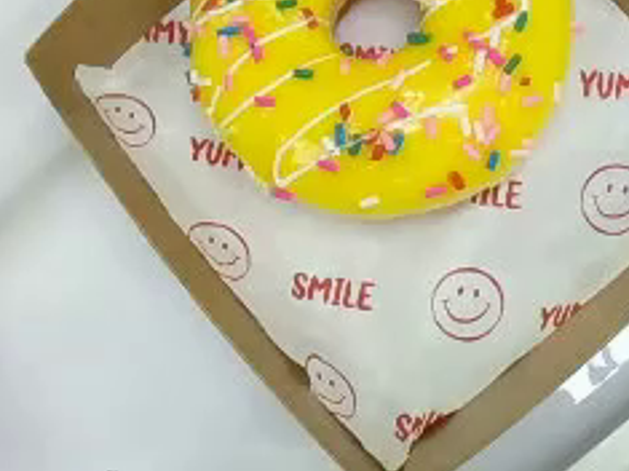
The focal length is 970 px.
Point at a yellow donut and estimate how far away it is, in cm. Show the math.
Position in the image: (400, 135)
Edge pixels: (191, 25), (568, 25)
Size in the image = 568 - 191 = 377 px
Actual size ≈ 8.8 cm
Depth = focal length × actual size / size in the image = 970 × 8.8 / 377 = 22.6 cm
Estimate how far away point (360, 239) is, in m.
0.240
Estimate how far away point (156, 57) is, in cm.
24.8
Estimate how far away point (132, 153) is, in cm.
24.3
